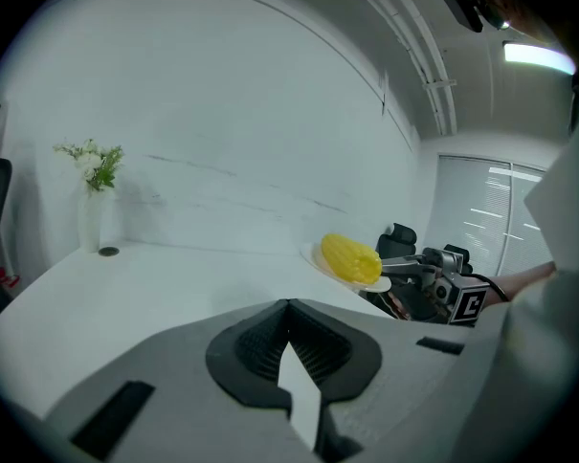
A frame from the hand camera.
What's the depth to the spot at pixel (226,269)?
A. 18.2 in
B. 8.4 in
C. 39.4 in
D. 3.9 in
A.
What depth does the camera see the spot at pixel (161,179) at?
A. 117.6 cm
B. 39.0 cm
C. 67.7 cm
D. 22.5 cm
B.
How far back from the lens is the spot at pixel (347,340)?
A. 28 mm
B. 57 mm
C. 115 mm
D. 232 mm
B.
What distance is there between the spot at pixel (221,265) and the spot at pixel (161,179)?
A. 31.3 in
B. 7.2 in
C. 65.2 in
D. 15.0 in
D.
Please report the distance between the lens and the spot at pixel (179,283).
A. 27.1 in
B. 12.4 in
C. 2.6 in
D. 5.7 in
B.
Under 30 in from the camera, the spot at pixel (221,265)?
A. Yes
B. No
A.
